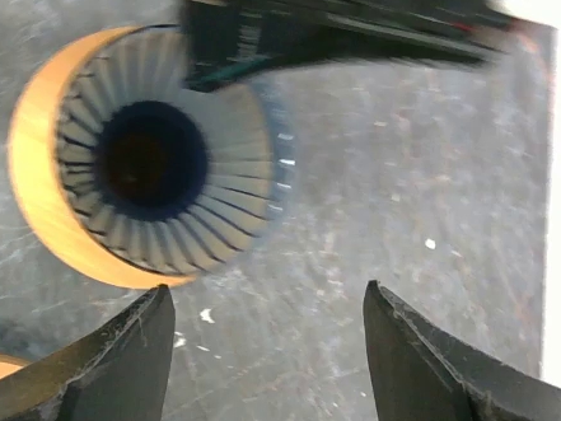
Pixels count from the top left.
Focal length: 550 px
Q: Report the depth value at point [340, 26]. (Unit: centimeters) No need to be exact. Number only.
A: 16
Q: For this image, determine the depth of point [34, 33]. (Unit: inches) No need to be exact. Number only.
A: 12
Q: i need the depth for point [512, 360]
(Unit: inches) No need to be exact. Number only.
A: 20
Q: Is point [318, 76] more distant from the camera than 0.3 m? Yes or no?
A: yes
